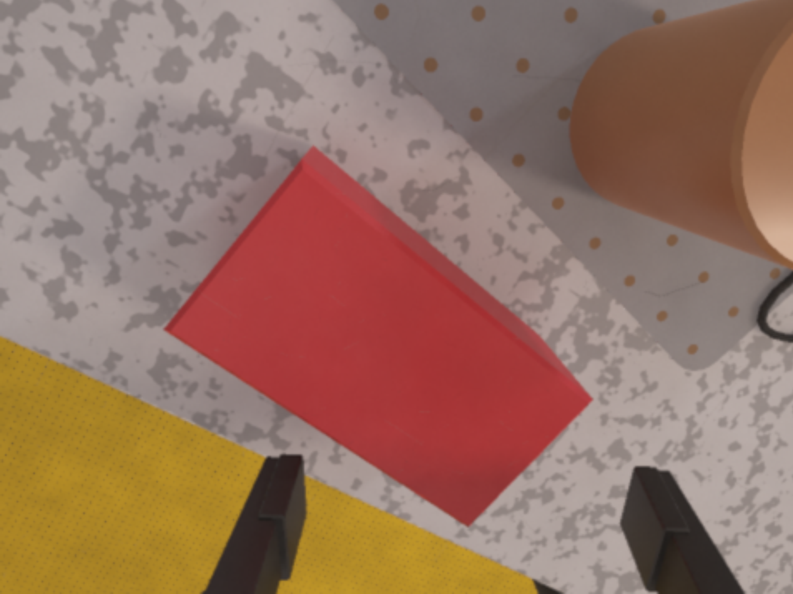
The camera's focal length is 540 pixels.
In gripper coordinates, the offset from the fingertips to the cylinder is 4.1 cm right, 10.6 cm up and 2.3 cm back.
Taken left-right from the claw, the block is located 2.2 cm left.
Compared with the jaws, the spot at pixel 634,232 is off to the right.
In the camera picture, the vertical way to aim at the block is up.
Relative to where the gripper currently aims, the spot at pixel 620,74 lies 3.7 cm right and 11.2 cm up.
Lining up the fingers on the spot at pixel 120,163 means moving them 9.6 cm left and 8.8 cm up.
On the wrist cam picture, the spot at pixel 634,232 is away from where the fingers aim, vertically, by 6.2 cm up.
